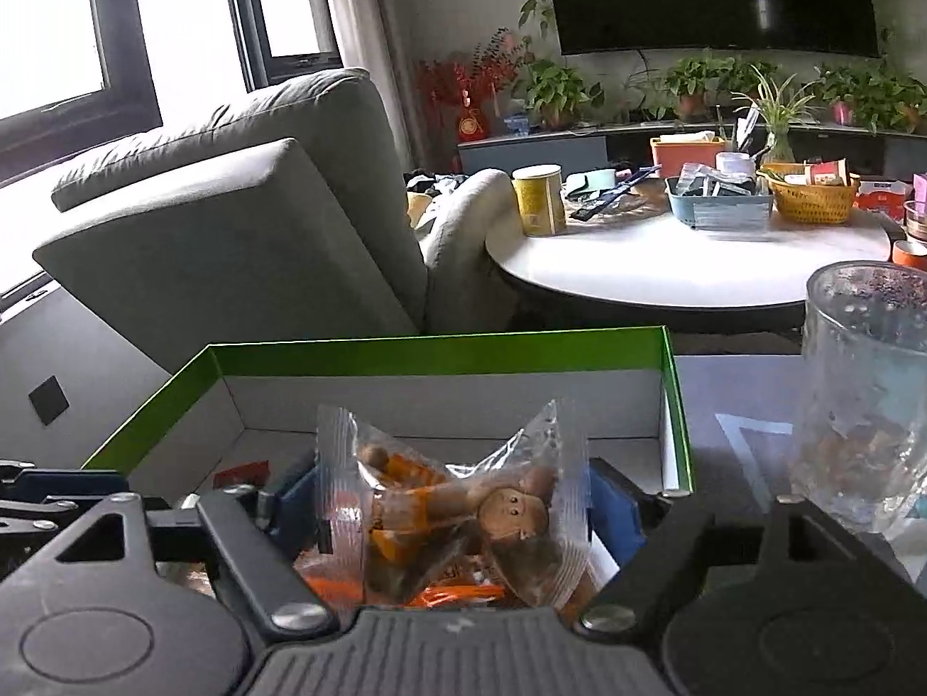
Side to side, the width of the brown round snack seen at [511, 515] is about 0.6 in.
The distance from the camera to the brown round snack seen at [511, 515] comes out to 4.7 in.
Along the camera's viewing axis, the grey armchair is 20.8 in out.
